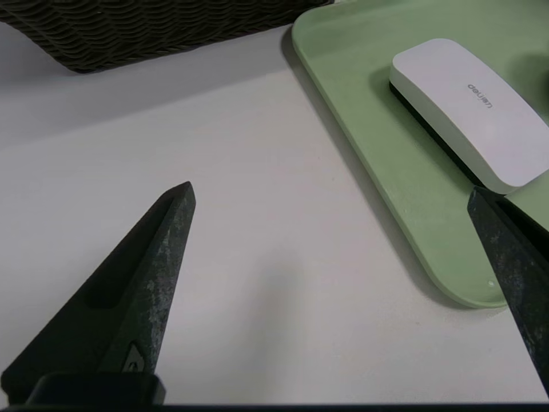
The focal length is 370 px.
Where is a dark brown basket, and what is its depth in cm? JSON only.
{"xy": [125, 28], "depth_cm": 24.9}
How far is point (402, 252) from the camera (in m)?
0.23
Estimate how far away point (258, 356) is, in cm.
20.1
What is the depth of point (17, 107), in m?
0.26
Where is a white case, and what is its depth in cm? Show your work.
Location: (474, 111)
Edges: (415, 46), (533, 180)
Apparent span = sqrt((533 - 415)**2 + (180 - 46)**2) = 179 px
Actual span ~ 12.8 cm
Depth = focal length * actual span / apparent span = 370 * 12.8 / 179 = 26.5 cm
